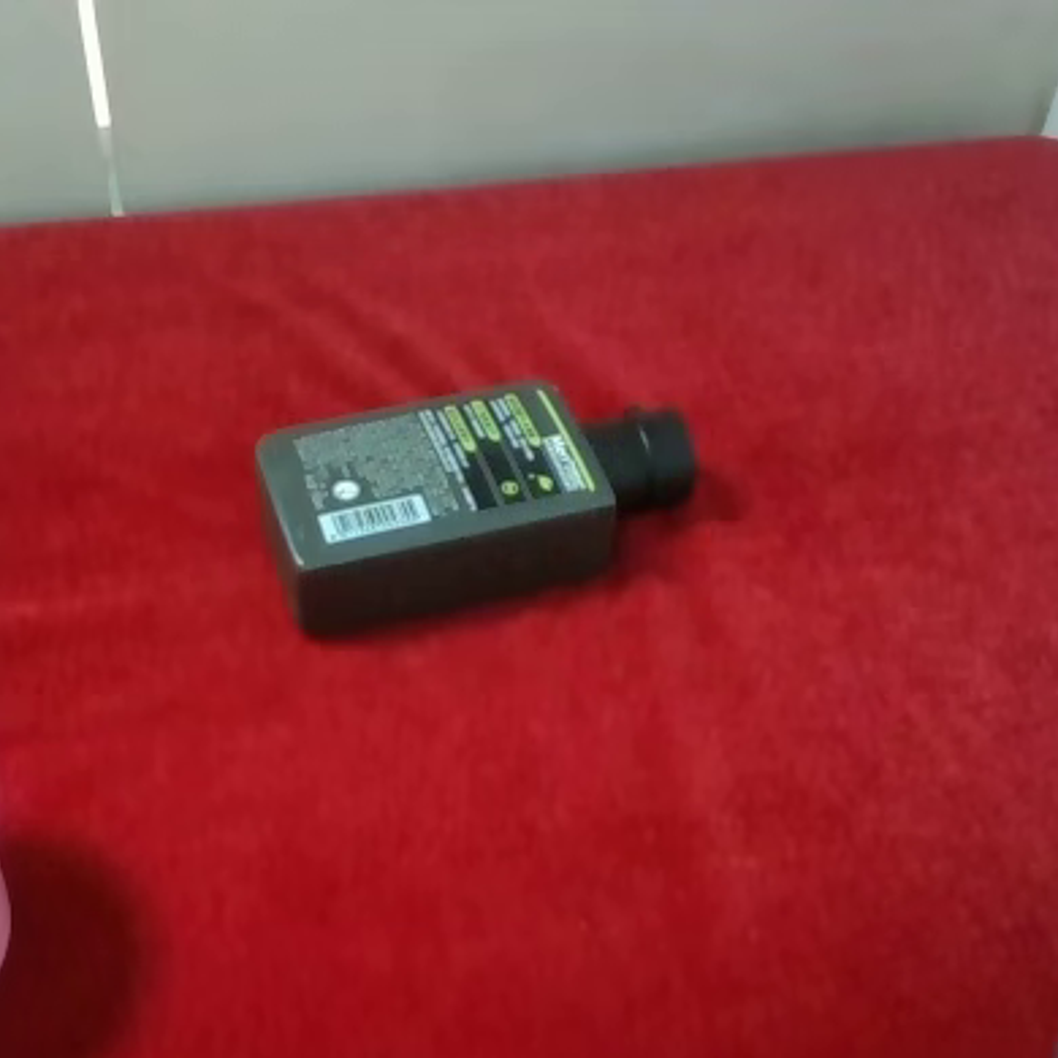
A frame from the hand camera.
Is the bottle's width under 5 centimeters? no
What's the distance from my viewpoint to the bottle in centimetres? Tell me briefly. The range from the camera to the bottle is 49.8 centimeters.
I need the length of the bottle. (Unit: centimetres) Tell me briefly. End to end, the bottle spans about 14.0 centimeters.
